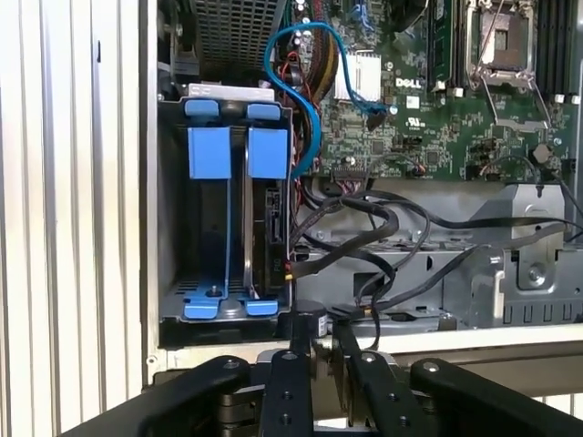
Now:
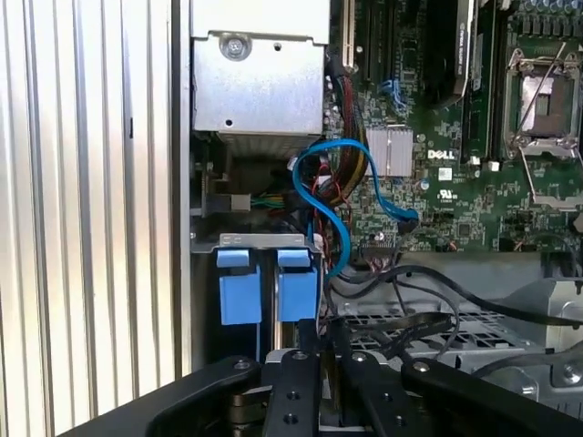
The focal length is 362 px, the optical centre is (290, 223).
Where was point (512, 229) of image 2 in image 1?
[477, 158]
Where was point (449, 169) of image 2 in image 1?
[416, 98]
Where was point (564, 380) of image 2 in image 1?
[529, 282]
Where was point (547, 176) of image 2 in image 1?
[507, 108]
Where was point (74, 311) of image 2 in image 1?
[34, 237]
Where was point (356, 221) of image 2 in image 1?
[328, 145]
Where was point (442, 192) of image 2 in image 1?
[410, 120]
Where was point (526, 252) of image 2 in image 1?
[491, 182]
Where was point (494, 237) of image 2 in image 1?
[460, 165]
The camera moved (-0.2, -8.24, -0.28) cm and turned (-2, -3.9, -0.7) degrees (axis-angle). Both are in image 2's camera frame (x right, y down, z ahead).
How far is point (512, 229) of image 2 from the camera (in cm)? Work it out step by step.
In image 1: (477, 158)
Lens distortion: small
Corrected for the turn = (477, 158) rotated by (2, 3.9, 0.7) degrees = (512, 145)
Disparity in y = 145 - 229 = -84 px
Pixels from centre = 145 - 223 = -78 px
Depth = (focal length * move down - pixels from centre * move ahead) / disparity = (362 * (-8.24) - (-78) * (-0.28)) / (-84) = (-2982.88 - 21.84) / (-84) = -3004.72 / (-84) = 35.8 cm
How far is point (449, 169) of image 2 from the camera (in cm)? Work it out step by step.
In image 1: (416, 98)
Lens distortion: small
Corrected for the turn = (416, 98) rotated by (2, 3.9, 0.7) degrees = (448, 82)
Disparity in y = 82 - 169 = -87 px
Pixels from centre = 82 - 223 = -141 px
Depth = (focal length * move down - pixels from centre * move ahead) / disparity = (362 * (-8.24) - (-141) * (-0.28)) / (-87) = (-2982.88 - 39.48) / (-87) = -3022.36 / (-87) = 34.7 cm
